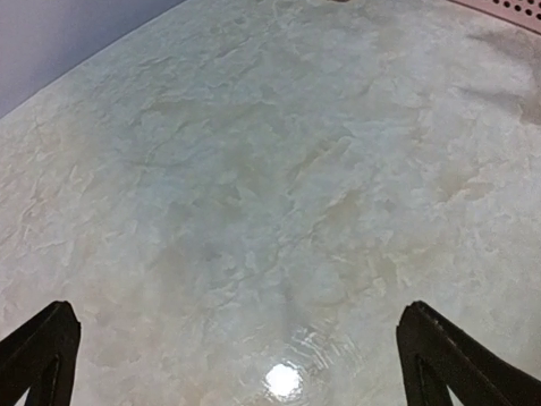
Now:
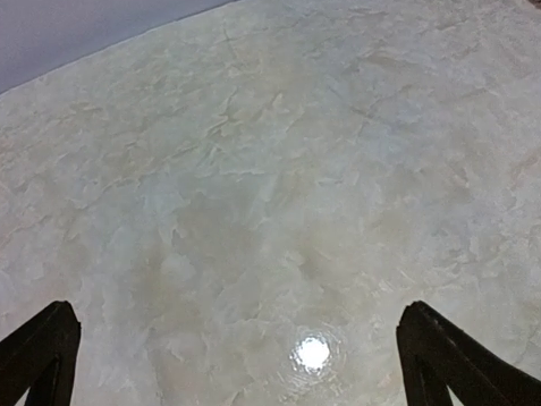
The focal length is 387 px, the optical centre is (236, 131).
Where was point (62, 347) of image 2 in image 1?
on the gripper
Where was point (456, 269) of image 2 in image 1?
[233, 287]
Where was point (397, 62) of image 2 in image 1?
[176, 104]
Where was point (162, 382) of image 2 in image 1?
out of view
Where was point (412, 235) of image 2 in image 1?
[187, 265]
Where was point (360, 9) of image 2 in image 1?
[148, 61]
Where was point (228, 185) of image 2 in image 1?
[38, 259]
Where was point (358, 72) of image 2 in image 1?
[141, 124]
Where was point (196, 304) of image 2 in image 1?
hidden
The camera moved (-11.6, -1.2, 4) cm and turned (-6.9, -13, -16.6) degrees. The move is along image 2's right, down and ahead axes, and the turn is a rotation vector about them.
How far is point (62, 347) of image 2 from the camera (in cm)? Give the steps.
In image 1: it moves with the camera, so can't triangulate
Estimated depth ≈ 8.3 cm
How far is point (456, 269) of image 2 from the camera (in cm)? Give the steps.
In image 1: (233, 287)
Lens distortion: too large to triangulate
Estimated depth ≈ 21.7 cm
